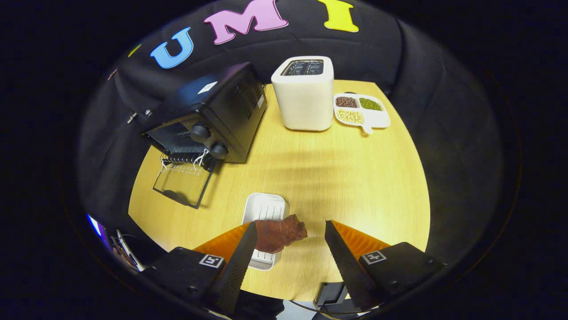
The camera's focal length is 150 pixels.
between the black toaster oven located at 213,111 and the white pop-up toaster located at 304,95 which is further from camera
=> Between the black toaster oven located at 213,111 and the white pop-up toaster located at 304,95, the one lying at greater depth is the white pop-up toaster.
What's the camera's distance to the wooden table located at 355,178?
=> From the lens, the wooden table located at 355,178 is about 10.3 inches away.
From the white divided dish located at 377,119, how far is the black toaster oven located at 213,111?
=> From the white divided dish located at 377,119 to the black toaster oven located at 213,111 it is 14.4 inches.
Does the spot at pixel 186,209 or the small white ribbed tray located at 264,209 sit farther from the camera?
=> In this photo, of the spot at pixel 186,209 and the small white ribbed tray located at 264,209, the more distant one is the spot at pixel 186,209.
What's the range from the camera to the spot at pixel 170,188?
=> Relative to the camera, the spot at pixel 170,188 sits at a depth of 14.2 inches.
